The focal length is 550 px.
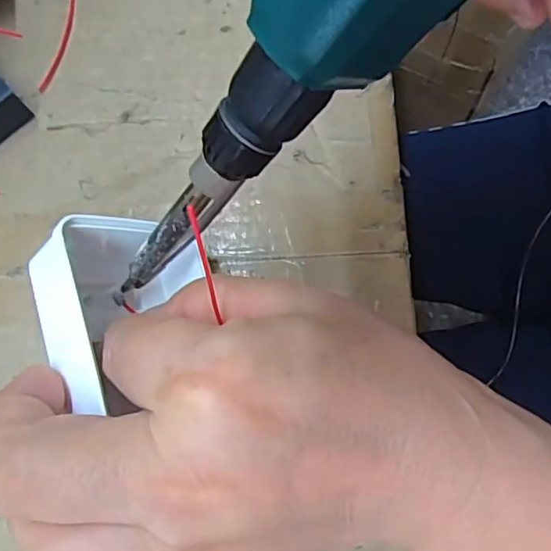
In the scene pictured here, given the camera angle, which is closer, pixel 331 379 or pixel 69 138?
pixel 331 379

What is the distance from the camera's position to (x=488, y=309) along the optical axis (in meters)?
0.465

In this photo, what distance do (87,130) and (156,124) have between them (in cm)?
2.8

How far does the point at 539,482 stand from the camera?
5.62 inches

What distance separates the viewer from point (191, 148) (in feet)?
0.761

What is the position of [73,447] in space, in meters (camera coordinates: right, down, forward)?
(-0.045, 0.039, 0.125)

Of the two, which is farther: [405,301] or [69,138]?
[69,138]

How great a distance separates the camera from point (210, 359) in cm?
12.7

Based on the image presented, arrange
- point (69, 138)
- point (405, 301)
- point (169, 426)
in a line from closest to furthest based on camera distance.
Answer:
point (169, 426), point (405, 301), point (69, 138)

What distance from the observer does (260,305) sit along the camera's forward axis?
159 mm

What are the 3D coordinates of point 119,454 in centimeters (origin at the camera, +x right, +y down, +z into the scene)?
(-3.4, 4.0, 12.4)

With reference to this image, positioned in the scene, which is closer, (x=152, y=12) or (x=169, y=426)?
(x=169, y=426)

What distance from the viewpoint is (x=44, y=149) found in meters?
0.235

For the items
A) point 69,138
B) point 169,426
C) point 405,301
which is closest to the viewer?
point 169,426

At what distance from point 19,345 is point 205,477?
0.120 meters

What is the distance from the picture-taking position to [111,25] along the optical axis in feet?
0.822

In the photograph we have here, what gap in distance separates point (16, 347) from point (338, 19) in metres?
0.166

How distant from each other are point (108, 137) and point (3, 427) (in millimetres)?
138

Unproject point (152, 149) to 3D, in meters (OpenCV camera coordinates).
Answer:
(-0.050, -0.051, 0.232)

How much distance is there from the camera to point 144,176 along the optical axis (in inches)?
9.04

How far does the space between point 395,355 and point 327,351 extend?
0.020 m

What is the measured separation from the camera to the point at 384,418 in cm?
13.5
